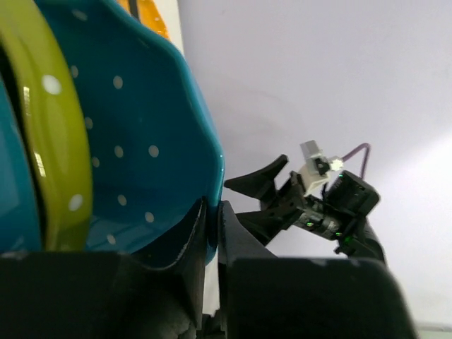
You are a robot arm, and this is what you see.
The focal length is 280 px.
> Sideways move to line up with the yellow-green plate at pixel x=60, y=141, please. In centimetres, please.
left: 5.2 cm
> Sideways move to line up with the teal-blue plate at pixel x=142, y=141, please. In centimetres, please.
left: 4.6 cm
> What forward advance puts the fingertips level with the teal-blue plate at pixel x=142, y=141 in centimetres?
4.1 cm
